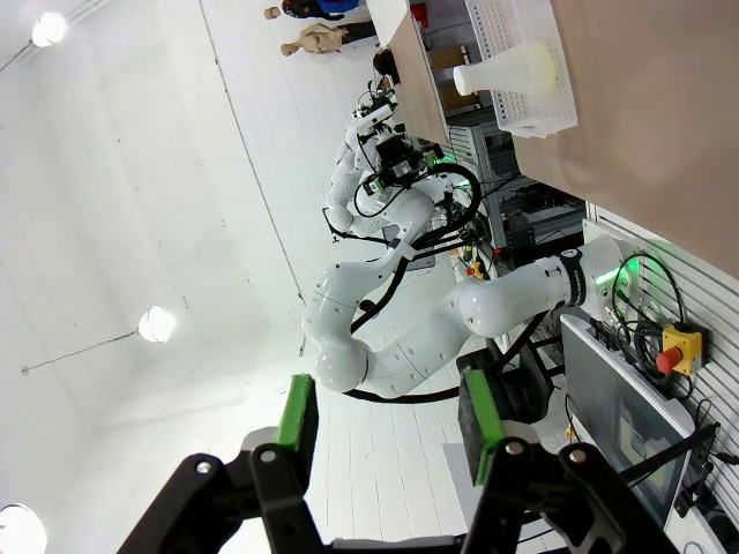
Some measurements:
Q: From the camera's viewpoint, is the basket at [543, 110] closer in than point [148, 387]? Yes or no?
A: yes
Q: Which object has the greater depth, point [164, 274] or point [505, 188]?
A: point [164, 274]
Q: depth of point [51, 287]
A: 381 cm
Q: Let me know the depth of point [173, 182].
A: 445 cm
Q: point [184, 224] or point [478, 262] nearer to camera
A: point [478, 262]
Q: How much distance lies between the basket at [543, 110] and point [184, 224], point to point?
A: 478 cm
